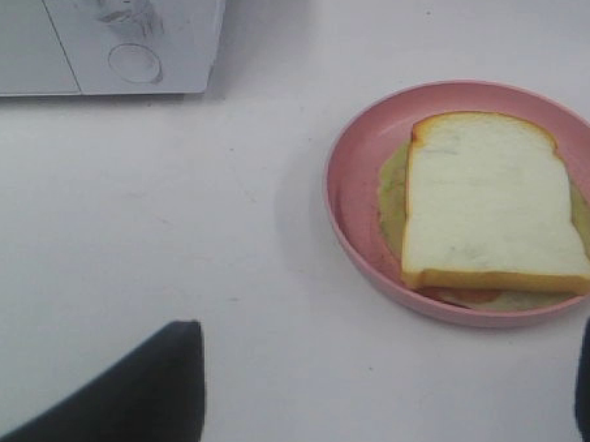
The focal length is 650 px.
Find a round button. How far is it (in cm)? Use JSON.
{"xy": [136, 64], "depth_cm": 48.0}
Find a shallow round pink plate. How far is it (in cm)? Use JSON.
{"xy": [373, 136], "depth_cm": 48.5}
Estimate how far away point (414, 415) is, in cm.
36.3
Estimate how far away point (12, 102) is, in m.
0.516
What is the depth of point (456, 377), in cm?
37.9
